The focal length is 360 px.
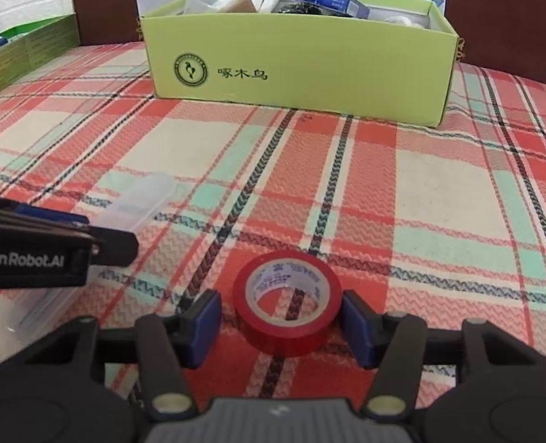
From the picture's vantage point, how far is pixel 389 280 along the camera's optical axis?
175 millimetres

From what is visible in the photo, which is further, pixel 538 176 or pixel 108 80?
pixel 108 80

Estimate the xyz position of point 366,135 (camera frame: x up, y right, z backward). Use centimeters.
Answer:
(6.8, 7.4, -27.9)

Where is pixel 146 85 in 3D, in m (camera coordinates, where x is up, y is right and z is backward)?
(0.152, -0.143, -0.375)

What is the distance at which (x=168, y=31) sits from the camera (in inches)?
11.31

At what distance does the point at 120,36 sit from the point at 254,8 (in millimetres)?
363

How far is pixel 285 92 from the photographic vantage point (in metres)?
0.305

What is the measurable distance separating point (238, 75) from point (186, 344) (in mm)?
265

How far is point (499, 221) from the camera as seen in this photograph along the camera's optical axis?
0.670ft

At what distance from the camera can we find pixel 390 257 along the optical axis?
0.187 metres

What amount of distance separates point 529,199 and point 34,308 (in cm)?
32.5

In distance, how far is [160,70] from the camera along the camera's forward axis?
0.319m

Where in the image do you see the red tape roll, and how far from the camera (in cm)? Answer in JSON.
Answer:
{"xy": [285, 301], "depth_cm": 15.3}

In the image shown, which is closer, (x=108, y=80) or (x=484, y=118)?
(x=484, y=118)

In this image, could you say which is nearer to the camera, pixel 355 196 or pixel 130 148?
pixel 355 196

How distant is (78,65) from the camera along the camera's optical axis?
470mm

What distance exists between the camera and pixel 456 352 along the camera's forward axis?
8.4cm

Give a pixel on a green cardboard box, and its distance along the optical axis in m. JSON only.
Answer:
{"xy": [303, 63], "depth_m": 0.281}

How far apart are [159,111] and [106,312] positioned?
0.729 feet
